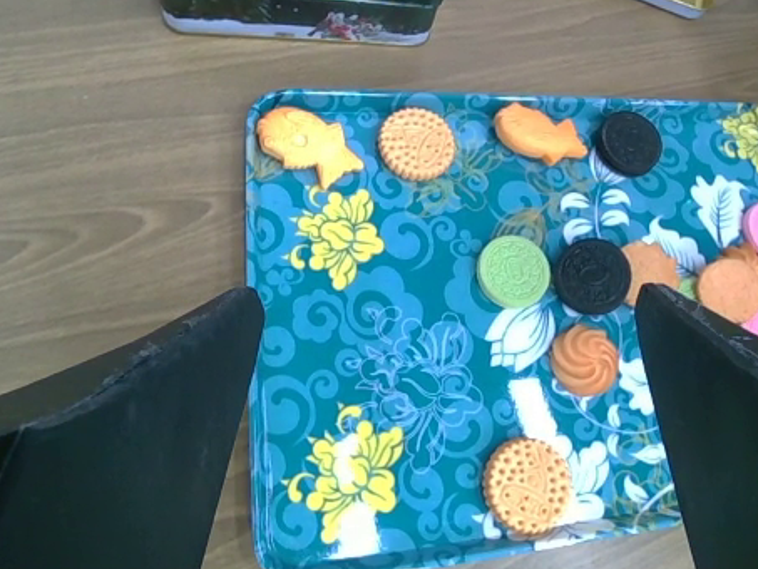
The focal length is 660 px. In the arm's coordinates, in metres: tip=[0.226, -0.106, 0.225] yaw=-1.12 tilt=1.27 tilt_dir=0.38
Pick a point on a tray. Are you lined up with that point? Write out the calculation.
Tray: at (415, 387)
Spot straight below the gripper: (354, 407)
Gap right in the image ≈ 0.032 m
Gap up in the image ≈ 0.011 m
Image right, in the arm's axes = (cos(yaw), sin(yaw)) = (cos(-1.12), sin(-1.12)) = (0.436, -0.900)
Image up, in the arm's axes = (-sin(yaw), cos(yaw)) = (0.900, 0.436)
Move = gap right × image right + gap up × image up = 0.032 × (0.436, -0.900) + 0.011 × (0.900, 0.436) = (0.024, -0.024) m
New position = tip + move = (0.226, -0.106) + (0.024, -0.024) = (0.250, -0.130) m
Length of the move = √(0.024² + (-0.024)²) = 0.034 m
Lined up (within 0.02 m)? 0.034 ≥ 0.02, so no
